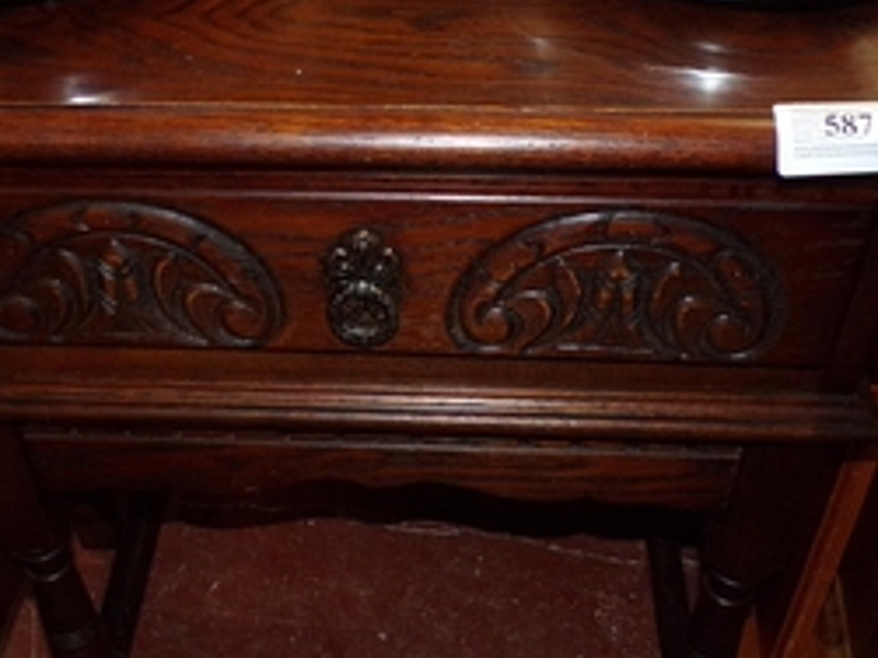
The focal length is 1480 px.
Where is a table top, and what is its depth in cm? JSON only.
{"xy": [358, 64], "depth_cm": 68.5}
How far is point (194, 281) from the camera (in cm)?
73.3
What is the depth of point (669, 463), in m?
0.818
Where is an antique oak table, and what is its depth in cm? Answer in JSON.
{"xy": [379, 274], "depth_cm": 71.6}
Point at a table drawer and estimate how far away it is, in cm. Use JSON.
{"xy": [404, 271], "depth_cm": 71.7}
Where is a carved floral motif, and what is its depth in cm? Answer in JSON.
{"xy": [620, 292], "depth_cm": 72.1}
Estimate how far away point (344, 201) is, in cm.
69.2
